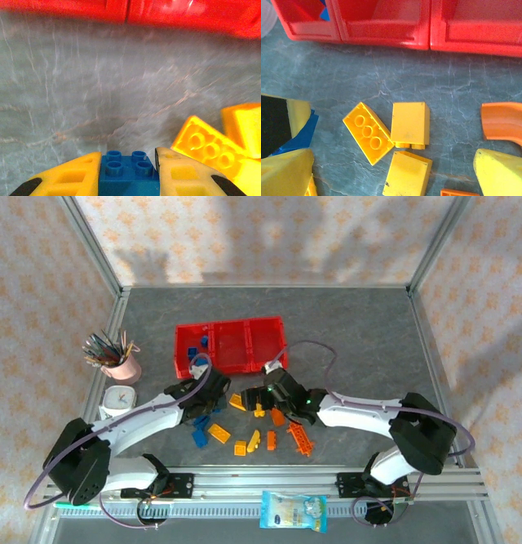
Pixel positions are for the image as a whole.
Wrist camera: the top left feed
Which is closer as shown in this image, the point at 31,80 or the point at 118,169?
the point at 118,169

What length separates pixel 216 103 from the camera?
162mm

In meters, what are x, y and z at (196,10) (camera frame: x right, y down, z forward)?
(0.052, -0.068, 0.122)

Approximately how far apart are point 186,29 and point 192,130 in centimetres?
10.1

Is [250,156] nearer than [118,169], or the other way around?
[118,169]

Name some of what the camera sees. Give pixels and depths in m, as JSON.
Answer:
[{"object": "blue brick", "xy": [127, 177], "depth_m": 0.077}]

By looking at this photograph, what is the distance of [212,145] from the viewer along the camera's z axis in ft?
0.45

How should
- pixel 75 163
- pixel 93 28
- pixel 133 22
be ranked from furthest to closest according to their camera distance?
pixel 93 28 → pixel 133 22 → pixel 75 163

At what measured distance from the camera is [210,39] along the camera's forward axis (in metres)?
0.17

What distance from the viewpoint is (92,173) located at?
0.213 ft

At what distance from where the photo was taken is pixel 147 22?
126mm

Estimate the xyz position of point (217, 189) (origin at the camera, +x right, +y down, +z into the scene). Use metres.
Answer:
(0.030, 0.031, 0.054)

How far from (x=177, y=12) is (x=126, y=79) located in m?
0.07

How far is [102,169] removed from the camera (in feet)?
0.25

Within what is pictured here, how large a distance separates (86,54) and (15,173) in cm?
11.7

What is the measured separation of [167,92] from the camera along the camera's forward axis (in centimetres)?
15.5

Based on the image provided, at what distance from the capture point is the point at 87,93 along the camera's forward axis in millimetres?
144

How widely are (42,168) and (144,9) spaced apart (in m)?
0.15
